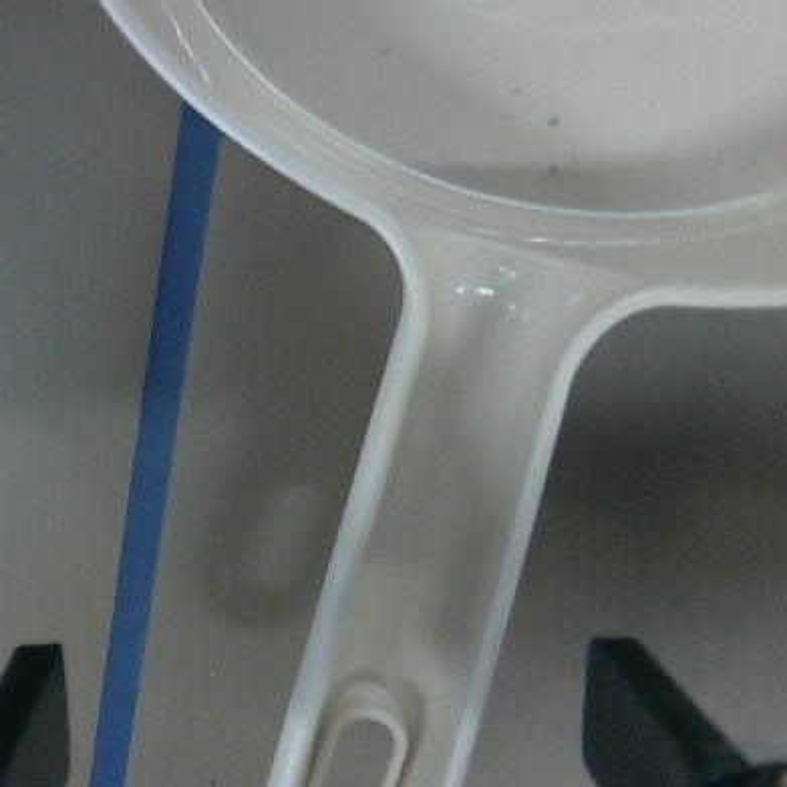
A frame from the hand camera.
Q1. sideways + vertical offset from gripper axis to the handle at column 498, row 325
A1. 3.6 cm right; 5.3 cm up

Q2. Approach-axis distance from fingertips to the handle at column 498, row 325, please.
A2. ~4.2 cm

